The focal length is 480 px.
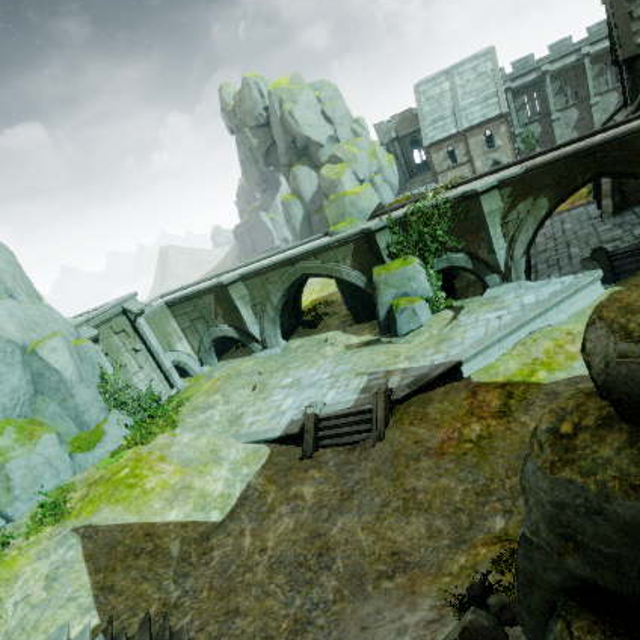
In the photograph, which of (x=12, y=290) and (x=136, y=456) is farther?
(x=12, y=290)

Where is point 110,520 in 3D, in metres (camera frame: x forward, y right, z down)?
(16.54, -7.11, 6.93)

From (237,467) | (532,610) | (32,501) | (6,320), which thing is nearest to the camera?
(532,610)

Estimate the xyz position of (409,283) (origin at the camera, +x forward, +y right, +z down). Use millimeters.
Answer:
(23152, 4378, -1664)

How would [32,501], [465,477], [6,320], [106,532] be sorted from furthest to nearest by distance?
[6,320] > [32,501] > [106,532] > [465,477]

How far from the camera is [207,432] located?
21018mm

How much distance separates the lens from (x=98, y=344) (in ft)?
84.3

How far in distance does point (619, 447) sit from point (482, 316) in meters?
18.2

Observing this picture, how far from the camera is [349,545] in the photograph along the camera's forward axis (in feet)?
42.1

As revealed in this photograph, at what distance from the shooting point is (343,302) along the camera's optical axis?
3306cm

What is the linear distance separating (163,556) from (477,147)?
48.4 meters

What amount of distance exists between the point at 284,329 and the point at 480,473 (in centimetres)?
1872

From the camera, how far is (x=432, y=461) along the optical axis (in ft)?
47.9

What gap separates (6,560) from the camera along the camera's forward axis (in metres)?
16.9

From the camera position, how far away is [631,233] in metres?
22.8

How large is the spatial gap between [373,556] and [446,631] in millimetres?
3933

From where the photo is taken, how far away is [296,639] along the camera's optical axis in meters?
10.8

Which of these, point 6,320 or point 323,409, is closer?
point 323,409

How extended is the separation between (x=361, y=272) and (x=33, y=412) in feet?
53.0

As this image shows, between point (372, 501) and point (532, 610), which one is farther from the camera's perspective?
point (372, 501)

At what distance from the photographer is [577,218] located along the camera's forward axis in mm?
28936

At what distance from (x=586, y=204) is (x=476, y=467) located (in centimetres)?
2413

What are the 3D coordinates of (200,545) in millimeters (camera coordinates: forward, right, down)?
(15237, -3841, 7340)
